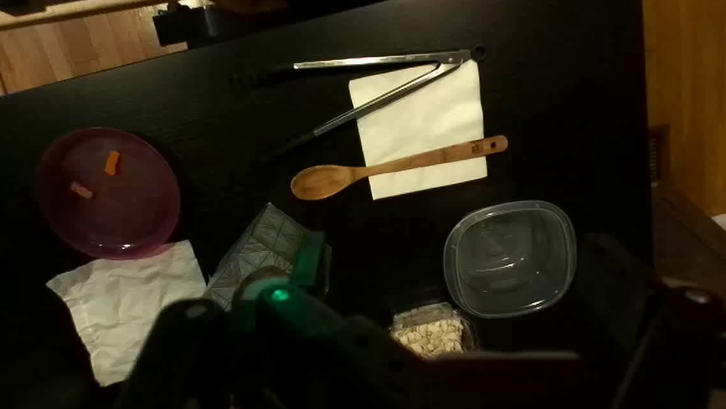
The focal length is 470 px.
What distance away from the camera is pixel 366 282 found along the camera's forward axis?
27.92 inches

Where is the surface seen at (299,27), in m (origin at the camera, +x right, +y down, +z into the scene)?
(-0.080, -0.224, 0.595)

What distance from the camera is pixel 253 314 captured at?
0.11 metres

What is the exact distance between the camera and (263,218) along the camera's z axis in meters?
0.61

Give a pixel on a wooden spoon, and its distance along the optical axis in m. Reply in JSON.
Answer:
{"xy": [396, 164], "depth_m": 0.656}

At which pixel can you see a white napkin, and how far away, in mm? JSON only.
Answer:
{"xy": [423, 115], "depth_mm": 637}

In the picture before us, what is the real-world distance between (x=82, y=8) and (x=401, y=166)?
1.390ft

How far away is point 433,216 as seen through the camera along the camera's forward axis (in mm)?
683

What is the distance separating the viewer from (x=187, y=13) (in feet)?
3.84

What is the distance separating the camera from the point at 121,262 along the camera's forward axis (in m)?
0.68

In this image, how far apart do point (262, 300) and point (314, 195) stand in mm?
546

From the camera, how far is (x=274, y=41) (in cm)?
59.9

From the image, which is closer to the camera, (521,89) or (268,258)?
(268,258)

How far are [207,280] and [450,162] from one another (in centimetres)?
39.2

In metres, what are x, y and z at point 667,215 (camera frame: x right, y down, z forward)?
(0.762, 0.027, 1.187)

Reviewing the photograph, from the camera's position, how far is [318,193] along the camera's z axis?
65.6 centimetres

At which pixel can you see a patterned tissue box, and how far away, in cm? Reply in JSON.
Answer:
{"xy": [268, 241], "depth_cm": 55.8}

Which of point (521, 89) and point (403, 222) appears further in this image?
point (403, 222)

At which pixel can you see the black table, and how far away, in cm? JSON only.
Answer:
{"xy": [556, 66], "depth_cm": 62.6}

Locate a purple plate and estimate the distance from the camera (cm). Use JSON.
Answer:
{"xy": [114, 218], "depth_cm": 65.7}

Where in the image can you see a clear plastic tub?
(524, 271)

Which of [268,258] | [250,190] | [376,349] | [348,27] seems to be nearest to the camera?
[376,349]

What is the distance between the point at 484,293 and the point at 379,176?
22.9 centimetres
